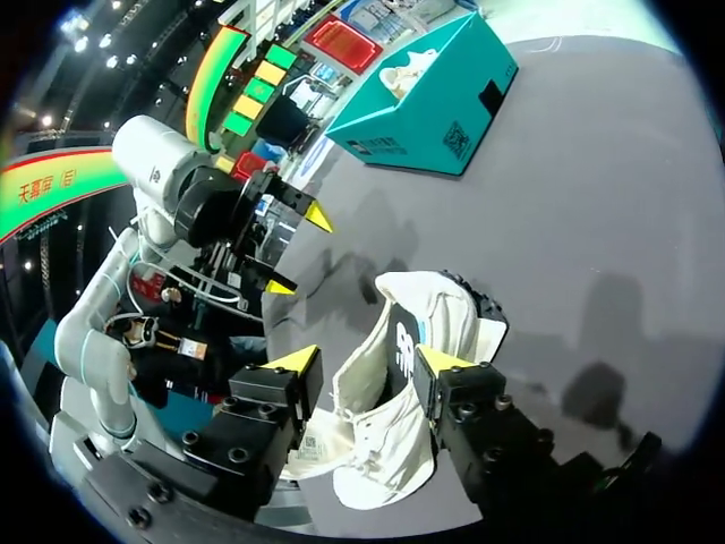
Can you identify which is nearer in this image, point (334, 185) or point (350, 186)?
point (350, 186)

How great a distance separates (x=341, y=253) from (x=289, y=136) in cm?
621.0

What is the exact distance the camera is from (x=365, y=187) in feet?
1.819

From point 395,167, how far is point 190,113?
7.926 m

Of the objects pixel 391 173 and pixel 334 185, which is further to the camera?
pixel 334 185

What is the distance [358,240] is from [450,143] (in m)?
0.260

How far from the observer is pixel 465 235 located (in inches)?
10.93

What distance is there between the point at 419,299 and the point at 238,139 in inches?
307.86

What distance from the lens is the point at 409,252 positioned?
1.138 feet

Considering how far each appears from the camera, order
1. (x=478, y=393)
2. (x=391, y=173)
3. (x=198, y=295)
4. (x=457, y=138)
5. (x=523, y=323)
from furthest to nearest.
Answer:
(x=198, y=295), (x=391, y=173), (x=457, y=138), (x=523, y=323), (x=478, y=393)

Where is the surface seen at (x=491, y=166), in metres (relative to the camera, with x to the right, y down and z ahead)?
(0.168, -0.129, 0.279)

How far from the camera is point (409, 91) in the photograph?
0.236 meters

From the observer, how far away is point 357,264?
1.457ft

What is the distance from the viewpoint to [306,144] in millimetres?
5885

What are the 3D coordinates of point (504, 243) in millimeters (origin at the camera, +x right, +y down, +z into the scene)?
(148, -19, 229)

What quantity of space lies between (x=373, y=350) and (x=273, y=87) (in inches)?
310.12

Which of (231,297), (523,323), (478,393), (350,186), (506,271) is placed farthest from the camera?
(231,297)

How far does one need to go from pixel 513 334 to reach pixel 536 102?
0.332m

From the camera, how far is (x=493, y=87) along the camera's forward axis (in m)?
0.275

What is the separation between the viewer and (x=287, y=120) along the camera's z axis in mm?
5226

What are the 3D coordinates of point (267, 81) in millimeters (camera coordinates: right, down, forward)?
(-2971, -5359, 5229)

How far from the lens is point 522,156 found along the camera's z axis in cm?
23.8
